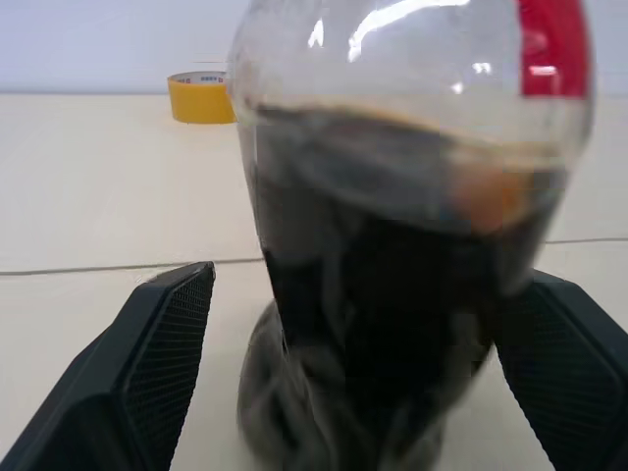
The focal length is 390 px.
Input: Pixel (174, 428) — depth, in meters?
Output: 0.073m
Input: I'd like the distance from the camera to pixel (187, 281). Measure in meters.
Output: 0.084m
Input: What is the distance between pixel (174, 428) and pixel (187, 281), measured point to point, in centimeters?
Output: 2.9cm
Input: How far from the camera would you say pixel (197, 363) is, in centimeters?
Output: 8.7cm
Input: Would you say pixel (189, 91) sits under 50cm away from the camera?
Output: yep
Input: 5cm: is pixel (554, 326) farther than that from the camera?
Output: yep
